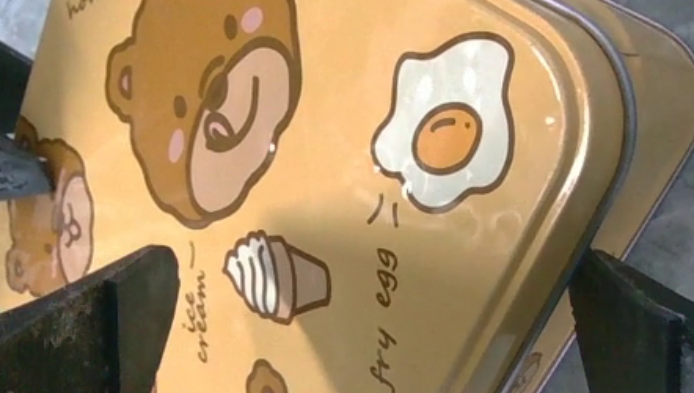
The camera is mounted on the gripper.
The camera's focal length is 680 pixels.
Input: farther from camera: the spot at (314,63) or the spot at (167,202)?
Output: The spot at (167,202) is further away.
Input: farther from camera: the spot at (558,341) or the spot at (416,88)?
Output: The spot at (558,341) is further away.
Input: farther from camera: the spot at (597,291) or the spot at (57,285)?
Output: The spot at (57,285) is further away.
